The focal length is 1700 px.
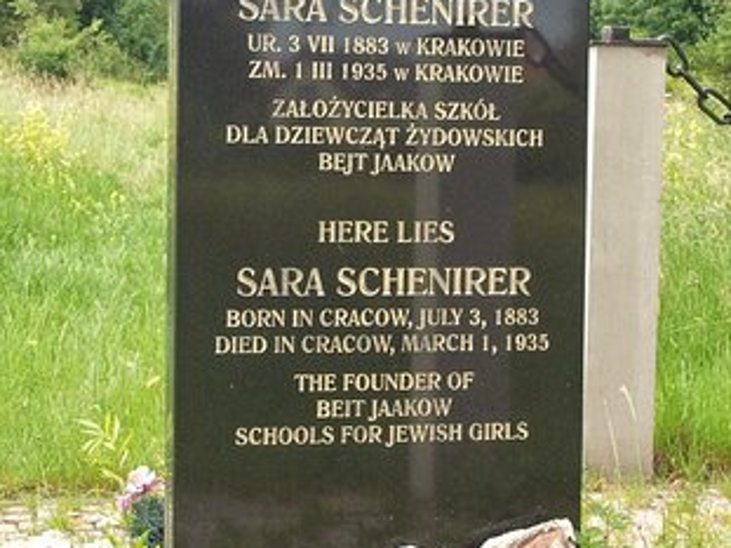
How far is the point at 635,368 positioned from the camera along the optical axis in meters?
6.72

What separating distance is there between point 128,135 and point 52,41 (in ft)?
83.5

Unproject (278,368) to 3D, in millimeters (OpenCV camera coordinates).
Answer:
(-244, 264, 4760)

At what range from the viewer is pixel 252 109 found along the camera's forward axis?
15.4ft

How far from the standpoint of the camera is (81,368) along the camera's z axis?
25.4ft

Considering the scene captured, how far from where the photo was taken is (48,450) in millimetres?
6673

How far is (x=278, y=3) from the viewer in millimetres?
4715

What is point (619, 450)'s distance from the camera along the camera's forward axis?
6.82 m

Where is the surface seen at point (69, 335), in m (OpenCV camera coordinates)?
(-1.48, 0.30, 8.43)

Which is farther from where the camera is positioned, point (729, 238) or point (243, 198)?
point (729, 238)

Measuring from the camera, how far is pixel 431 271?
16.0 ft

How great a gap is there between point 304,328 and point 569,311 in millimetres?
807

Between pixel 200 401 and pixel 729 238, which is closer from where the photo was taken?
pixel 200 401

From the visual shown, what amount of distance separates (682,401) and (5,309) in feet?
11.9

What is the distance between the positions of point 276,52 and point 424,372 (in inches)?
39.5

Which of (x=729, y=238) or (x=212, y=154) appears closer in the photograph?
(x=212, y=154)

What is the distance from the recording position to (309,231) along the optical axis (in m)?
4.76

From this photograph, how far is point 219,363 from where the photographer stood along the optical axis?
4.71m

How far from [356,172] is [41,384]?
3118mm

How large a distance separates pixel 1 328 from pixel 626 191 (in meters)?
3.37

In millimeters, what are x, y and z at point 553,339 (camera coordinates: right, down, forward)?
(551, 193, 4995)
